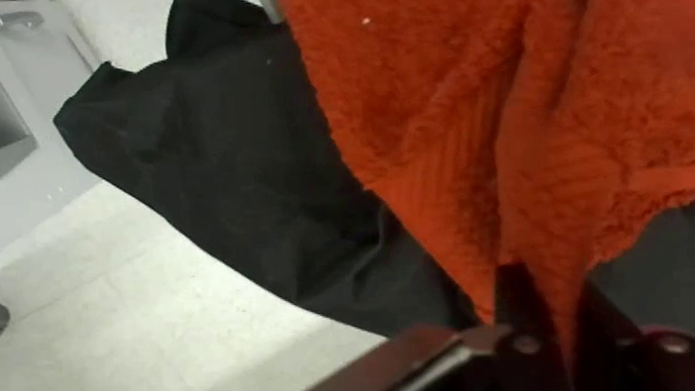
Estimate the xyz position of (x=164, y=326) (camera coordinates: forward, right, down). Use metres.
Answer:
(1.320, -0.321, 0.234)

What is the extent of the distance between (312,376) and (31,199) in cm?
70.0

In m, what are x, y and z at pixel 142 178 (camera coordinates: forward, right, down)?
(0.270, -0.072, -0.006)

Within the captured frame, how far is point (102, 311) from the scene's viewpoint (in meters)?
1.313

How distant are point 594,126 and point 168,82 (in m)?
0.158

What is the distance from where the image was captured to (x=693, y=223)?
26.3cm

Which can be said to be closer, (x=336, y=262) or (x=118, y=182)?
(x=336, y=262)

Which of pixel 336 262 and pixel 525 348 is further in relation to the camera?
pixel 336 262

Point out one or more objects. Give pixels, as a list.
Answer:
- orange towel (526, 53)

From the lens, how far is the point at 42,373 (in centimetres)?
134.5

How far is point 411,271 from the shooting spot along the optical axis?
0.762 ft

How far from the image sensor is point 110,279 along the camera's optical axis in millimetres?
1298

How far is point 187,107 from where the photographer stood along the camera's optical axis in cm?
25.6

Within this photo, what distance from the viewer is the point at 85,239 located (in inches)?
50.39

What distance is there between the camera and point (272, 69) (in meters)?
0.251

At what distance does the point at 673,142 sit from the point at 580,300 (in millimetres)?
39

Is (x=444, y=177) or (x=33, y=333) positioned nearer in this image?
(x=444, y=177)

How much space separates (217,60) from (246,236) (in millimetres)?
60
